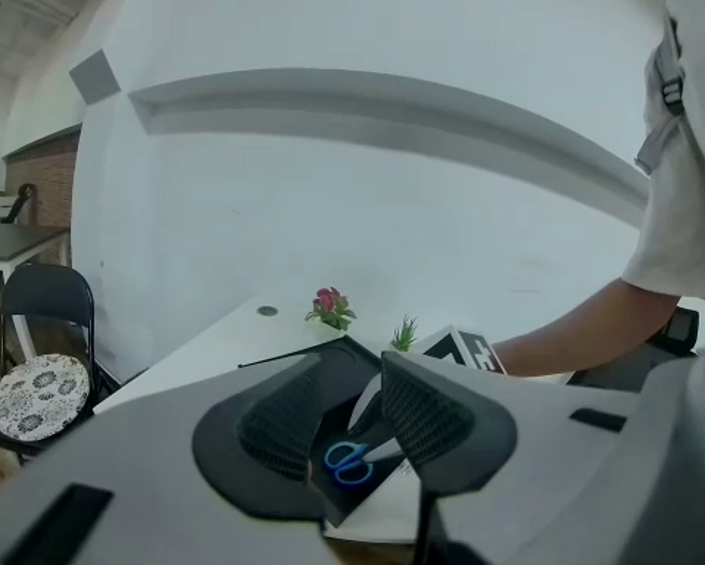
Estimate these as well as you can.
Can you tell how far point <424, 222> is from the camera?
Its depth is about 63.2 cm.
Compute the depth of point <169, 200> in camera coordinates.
Around 70.4 cm.
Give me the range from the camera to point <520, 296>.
The depth is 67.0 cm.
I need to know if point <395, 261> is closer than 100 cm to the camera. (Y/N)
Y
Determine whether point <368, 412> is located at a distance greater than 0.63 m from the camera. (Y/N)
N
